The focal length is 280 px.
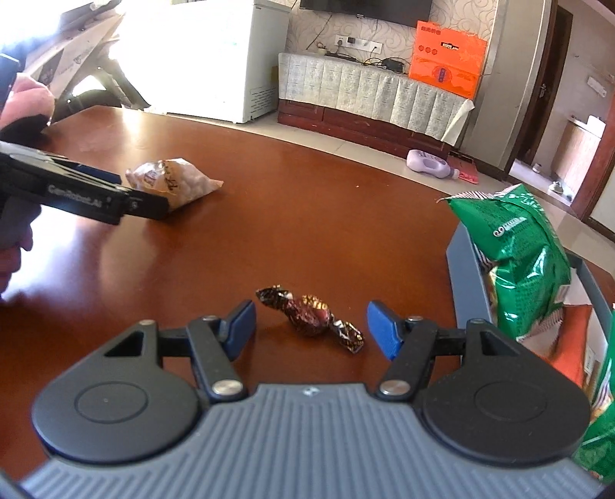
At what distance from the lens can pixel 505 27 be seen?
1.175 metres

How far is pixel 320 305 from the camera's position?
16.2 centimetres

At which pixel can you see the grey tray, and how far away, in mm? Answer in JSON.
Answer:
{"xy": [461, 261], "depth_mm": 195}

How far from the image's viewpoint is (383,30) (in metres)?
1.570

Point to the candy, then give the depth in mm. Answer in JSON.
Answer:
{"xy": [311, 315], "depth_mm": 157}

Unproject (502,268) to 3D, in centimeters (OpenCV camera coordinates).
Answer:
(12.3, 2.1, 15.5)

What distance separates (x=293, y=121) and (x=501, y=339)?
6.307 feet

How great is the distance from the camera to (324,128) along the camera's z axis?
1767 mm

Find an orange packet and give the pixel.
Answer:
(573, 338)

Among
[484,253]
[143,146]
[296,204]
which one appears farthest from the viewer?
[143,146]

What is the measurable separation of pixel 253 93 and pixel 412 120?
1.008 metres

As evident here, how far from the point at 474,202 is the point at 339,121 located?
1684 mm

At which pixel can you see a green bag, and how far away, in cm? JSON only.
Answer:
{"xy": [523, 250], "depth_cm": 14.0}

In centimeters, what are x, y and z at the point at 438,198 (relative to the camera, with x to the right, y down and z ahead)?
(15.2, -4.5, 32.3)

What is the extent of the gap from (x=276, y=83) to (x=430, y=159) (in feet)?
4.032

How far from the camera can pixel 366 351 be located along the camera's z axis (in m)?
0.157

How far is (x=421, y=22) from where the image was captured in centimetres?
114.5

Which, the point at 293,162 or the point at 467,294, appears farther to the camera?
the point at 293,162

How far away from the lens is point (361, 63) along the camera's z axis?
1644mm

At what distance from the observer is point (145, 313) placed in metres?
0.151

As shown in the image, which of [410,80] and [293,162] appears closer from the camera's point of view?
[293,162]
